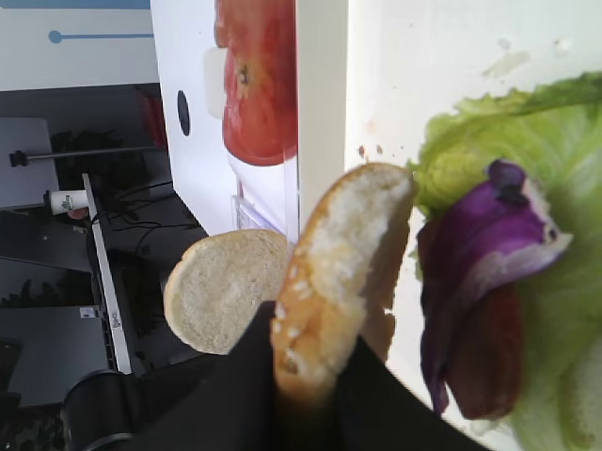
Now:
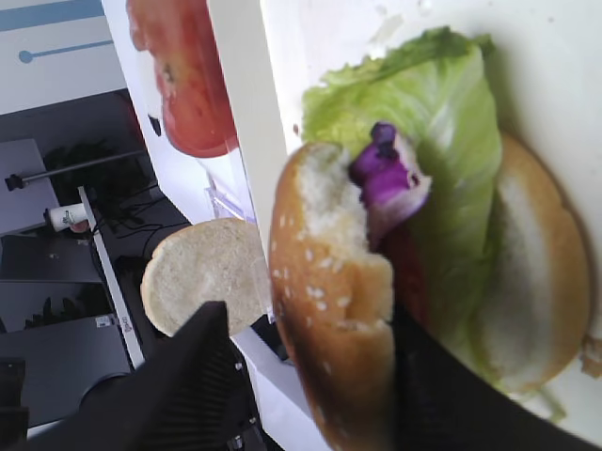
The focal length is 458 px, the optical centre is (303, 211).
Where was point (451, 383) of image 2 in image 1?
on the gripper
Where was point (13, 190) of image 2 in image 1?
[16, 166]
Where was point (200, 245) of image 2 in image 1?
[233, 253]
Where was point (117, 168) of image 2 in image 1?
[121, 160]
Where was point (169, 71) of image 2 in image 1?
[245, 73]
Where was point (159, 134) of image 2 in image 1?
[187, 134]
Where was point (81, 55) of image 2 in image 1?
[111, 45]
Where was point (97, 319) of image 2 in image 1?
[81, 310]
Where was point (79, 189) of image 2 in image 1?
[83, 175]
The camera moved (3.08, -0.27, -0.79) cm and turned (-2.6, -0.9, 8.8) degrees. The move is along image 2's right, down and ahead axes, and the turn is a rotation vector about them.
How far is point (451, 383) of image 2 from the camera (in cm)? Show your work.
Match in image 1: it moves with the camera, so can't triangulate
Depth ≈ 7.9 cm
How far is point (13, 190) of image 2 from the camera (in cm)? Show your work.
Match in image 1: (16, 166)
Lens distortion: small
Without the rotation = (16, 166) rotated by (2.6, 0.9, -8.8) degrees = (20, 189)
Shift in x = 20 - 13 = 7 px, too small to triangulate
Depth ≈ 191.0 cm
